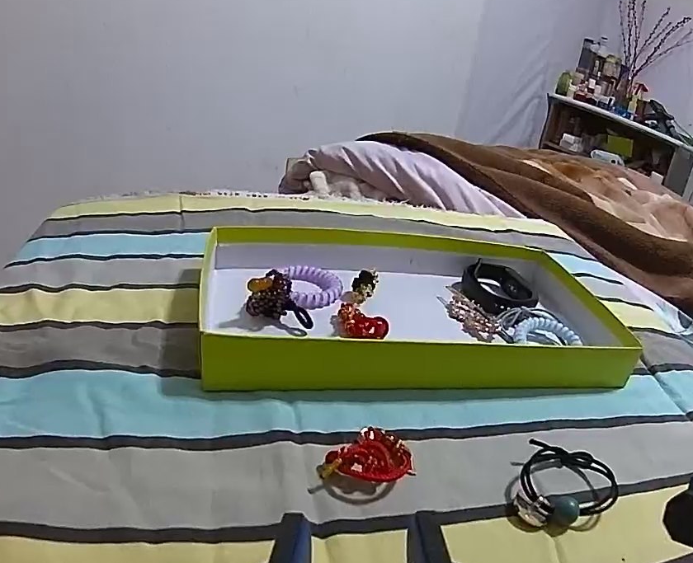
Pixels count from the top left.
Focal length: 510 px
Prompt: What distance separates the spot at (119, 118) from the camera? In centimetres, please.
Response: Approximately 118.4 cm.

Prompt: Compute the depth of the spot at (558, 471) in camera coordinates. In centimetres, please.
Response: Maybe 22.8 cm.

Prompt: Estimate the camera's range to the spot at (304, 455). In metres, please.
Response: I'd estimate 0.218 m.

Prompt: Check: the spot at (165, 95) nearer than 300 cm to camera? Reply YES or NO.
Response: YES

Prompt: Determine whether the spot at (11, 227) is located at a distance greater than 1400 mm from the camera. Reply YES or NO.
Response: NO

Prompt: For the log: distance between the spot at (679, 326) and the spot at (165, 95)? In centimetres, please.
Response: roughly 126.0 cm

